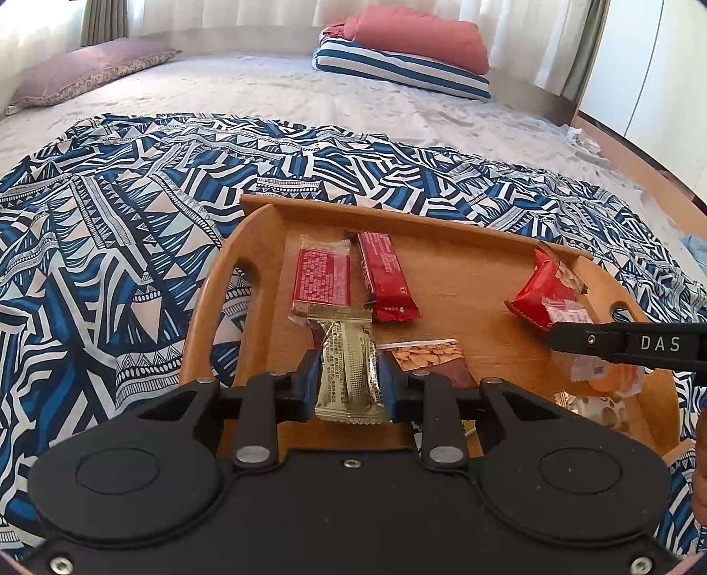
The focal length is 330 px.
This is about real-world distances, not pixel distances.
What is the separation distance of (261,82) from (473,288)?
0.74m

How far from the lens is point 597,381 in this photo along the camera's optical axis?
181 mm

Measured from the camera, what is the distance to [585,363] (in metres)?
0.17

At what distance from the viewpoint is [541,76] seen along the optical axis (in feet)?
3.98

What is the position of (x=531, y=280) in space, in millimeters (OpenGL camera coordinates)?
(141, -1, -231)

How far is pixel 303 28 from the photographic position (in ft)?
3.61

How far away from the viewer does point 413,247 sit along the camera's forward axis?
0.27 meters

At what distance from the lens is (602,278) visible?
0.27 meters

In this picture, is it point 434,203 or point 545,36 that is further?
point 545,36

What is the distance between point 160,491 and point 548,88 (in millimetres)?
1885

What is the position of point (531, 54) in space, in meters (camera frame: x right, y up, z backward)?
(0.868, 1.082, -1.139)

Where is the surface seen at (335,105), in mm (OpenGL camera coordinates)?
(-32, 351, -604)

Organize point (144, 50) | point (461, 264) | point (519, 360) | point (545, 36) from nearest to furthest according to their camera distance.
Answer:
point (519, 360), point (461, 264), point (144, 50), point (545, 36)

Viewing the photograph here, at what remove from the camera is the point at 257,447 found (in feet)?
0.20

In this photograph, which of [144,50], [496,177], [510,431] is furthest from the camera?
[144,50]

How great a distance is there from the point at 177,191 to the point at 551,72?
176.9 centimetres

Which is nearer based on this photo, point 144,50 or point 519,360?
point 519,360

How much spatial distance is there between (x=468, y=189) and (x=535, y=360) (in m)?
0.26

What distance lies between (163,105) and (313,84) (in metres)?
0.39

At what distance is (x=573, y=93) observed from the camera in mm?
1200

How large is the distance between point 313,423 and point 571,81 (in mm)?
1887

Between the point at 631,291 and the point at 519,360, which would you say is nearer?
the point at 519,360

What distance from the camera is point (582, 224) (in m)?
0.43
